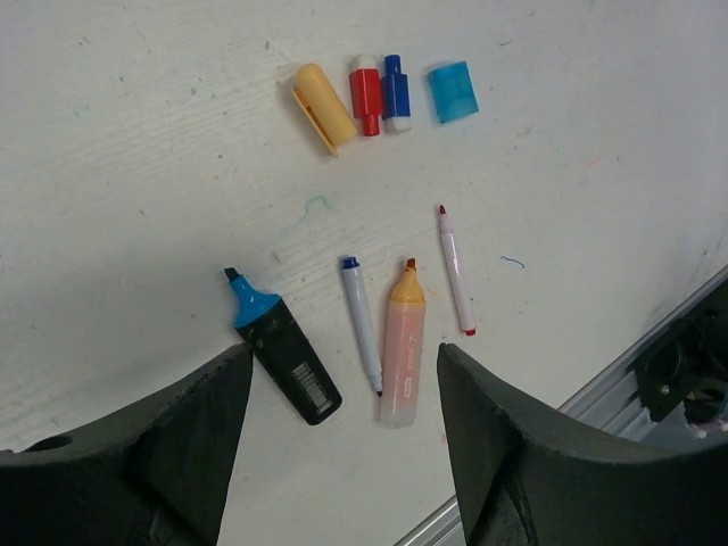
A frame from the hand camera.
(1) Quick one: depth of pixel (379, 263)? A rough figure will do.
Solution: It's roughly 26 cm from the lens.
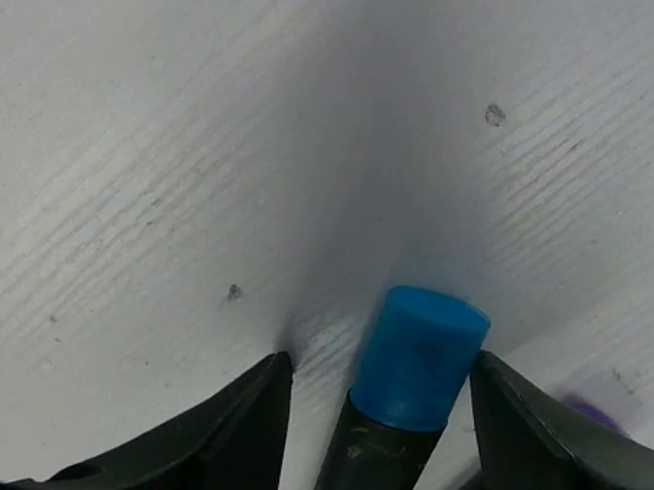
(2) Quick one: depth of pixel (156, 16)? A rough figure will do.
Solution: It's roughly 12 cm from the lens.
